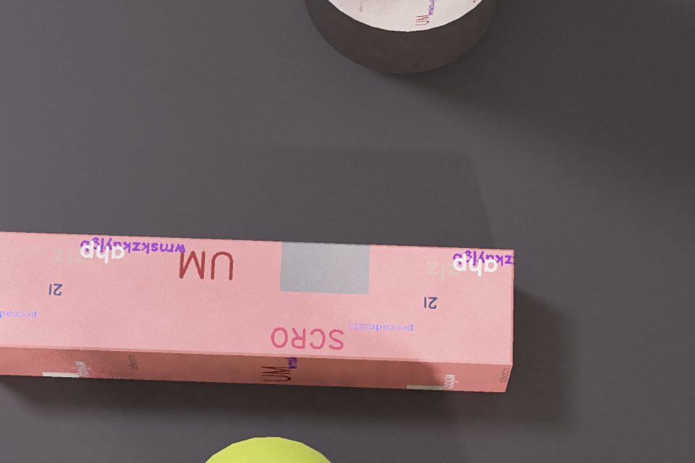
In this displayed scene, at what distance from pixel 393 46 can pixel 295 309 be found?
11.2 cm

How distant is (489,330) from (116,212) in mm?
152

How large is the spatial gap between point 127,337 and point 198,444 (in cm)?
5.3

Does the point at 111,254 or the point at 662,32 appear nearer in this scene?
the point at 111,254

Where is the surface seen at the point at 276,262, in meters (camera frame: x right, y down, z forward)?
(-0.025, 0.011, 0.853)

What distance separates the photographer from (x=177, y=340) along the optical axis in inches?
33.20

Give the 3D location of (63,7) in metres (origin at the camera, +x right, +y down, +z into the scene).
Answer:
(-0.109, -0.086, 0.926)

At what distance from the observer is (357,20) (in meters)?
0.88

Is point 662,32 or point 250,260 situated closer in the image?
point 250,260

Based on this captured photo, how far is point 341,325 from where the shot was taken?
84.6 centimetres

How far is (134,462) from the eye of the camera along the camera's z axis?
0.87 m

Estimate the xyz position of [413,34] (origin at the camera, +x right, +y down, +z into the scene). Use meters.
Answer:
(0.024, -0.072, 0.884)

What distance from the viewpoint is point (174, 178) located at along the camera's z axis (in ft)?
2.96

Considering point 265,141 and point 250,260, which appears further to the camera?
point 265,141

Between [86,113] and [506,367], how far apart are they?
7.52 inches

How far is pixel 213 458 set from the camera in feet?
2.71

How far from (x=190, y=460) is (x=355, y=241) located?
102 mm

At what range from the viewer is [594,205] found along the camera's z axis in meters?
0.90

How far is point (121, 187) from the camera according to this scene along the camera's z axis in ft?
2.96

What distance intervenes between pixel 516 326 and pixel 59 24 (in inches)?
8.25

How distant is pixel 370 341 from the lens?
84.4 cm
